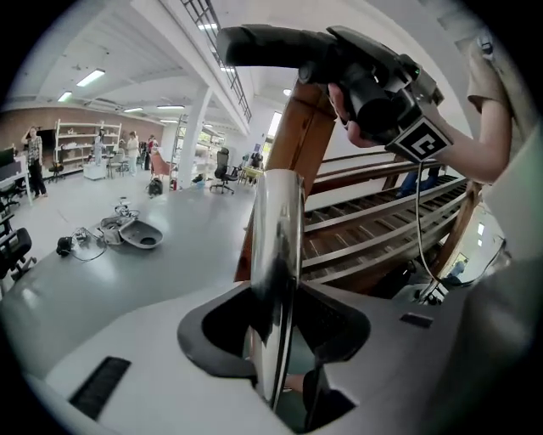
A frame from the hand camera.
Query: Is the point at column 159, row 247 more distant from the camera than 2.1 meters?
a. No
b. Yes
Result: a
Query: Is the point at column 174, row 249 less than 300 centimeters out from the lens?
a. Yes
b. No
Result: a
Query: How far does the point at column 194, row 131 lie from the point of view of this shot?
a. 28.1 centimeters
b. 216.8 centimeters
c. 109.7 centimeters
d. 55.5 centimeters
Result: b
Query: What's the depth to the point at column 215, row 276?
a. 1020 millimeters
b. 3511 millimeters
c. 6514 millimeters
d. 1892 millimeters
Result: a
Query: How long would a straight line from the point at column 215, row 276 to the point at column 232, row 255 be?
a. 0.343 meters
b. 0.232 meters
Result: a
